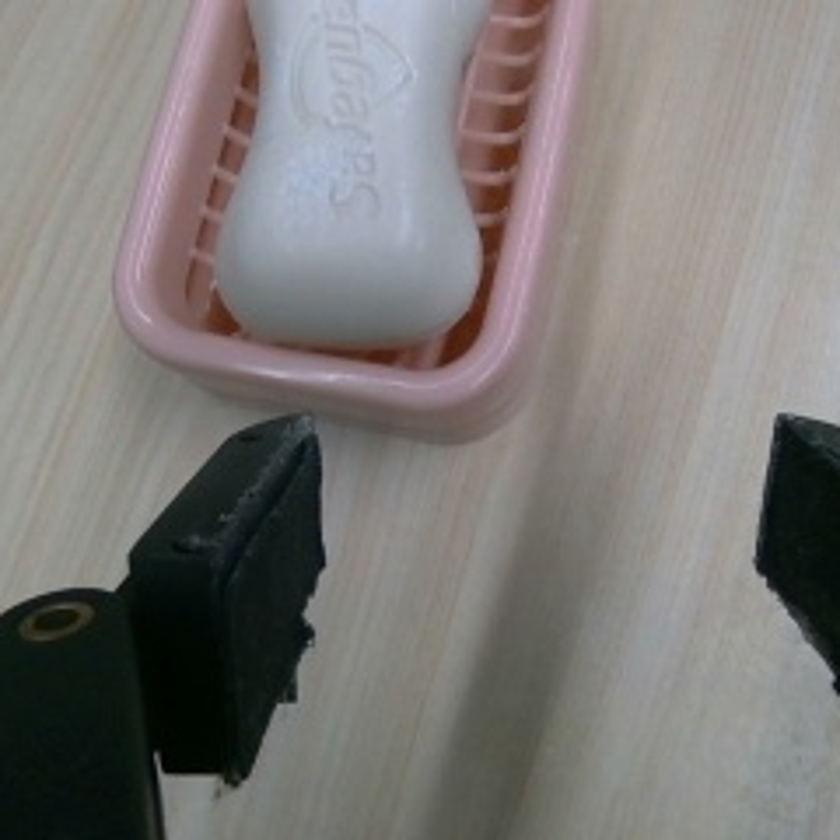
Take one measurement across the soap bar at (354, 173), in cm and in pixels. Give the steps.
Actual size ≈ 3.9 cm
Opposite edges: (241, 170), (458, 176)
Size in the image = √((458 − 241)² + (176 − 170)²) = 217 px
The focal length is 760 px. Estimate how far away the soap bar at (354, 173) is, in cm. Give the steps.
Depth = focal length × actual size ÷ size in the image = 760 × 3.9 ÷ 217 = 13.7 cm
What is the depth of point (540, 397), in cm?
17.3
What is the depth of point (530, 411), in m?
0.17
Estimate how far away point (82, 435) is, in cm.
18.0
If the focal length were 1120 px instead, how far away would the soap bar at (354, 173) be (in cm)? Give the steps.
Depth = focal length × actual size ÷ size in the image = 1120 × 3.9 ÷ 217 = 20.1 cm
